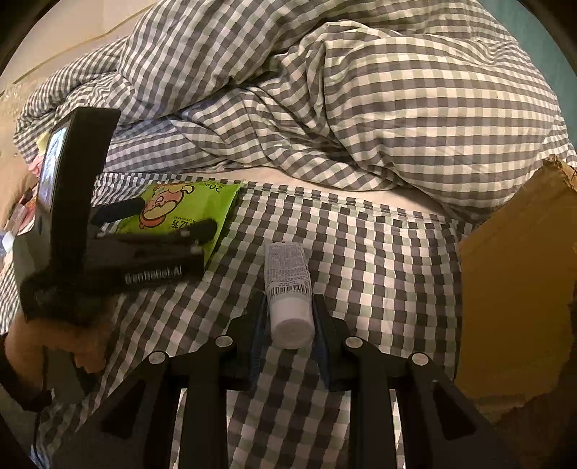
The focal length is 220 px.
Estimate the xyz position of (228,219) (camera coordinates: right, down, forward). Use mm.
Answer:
(-61, -16, 221)

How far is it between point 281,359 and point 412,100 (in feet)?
0.753

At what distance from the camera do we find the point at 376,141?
0.602ft

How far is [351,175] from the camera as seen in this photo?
0.768 feet

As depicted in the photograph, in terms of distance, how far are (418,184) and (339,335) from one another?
0.180 meters

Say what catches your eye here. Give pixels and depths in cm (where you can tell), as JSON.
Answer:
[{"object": "white tube", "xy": [288, 285], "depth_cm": 12.2}, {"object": "rumpled checked duvet", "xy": [360, 101], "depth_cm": 16.7}, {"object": "brown cardboard box", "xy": [516, 289]}]

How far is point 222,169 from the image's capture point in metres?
0.285

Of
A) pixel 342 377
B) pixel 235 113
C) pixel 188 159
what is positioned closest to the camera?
pixel 342 377

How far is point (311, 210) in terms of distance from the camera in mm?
224

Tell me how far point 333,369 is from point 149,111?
331 millimetres

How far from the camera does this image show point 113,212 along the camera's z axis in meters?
0.162

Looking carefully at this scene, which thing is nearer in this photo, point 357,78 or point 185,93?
point 357,78

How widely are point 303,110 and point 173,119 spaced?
179mm

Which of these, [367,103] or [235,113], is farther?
[235,113]

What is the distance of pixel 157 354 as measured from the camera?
0.062 m

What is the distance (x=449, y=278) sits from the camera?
155mm

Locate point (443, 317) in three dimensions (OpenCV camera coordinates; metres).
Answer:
(0.124, 0.065, 0.137)

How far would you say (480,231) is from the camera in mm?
112
